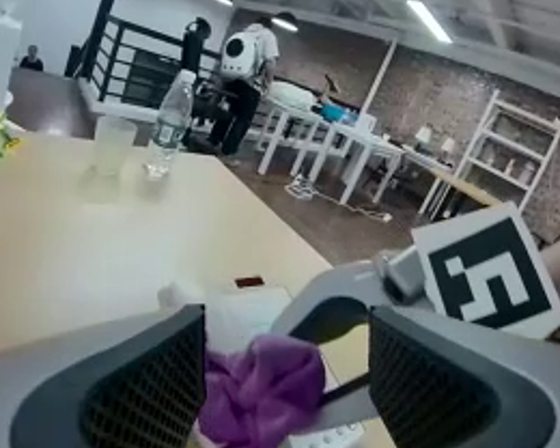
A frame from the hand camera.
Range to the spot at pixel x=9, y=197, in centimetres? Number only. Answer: 40.9
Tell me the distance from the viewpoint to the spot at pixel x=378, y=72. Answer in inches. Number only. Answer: 185.2
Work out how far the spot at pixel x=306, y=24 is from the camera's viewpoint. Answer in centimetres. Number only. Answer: 512.2
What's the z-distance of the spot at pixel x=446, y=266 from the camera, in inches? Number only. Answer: 6.5
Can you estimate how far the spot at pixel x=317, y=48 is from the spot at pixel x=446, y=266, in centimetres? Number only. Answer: 592.3
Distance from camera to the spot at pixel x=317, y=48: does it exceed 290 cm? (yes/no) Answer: yes
